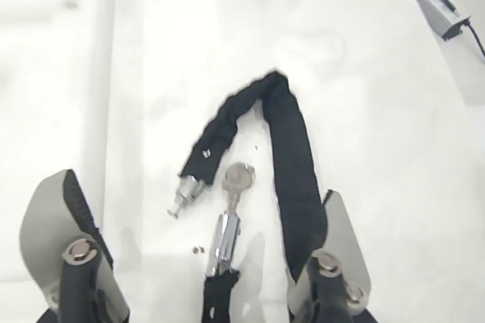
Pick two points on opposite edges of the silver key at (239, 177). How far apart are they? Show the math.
Actual size ≈ 3.7 cm
Opposite edges: (227, 202), (246, 164)
Apparent size = √((246 - 227)² + (202 - 164)²) = 42 px
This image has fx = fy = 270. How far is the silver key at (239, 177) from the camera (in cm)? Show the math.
Depth = focal length · actual size / apparent size = 270 · 3.7 / 42 = 23.8 cm
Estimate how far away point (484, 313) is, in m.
0.207
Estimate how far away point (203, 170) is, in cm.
22.1
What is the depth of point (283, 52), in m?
0.283
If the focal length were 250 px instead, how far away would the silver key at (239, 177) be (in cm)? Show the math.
Depth = focal length · actual size / apparent size = 250 · 3.7 / 42 = 22.0 cm
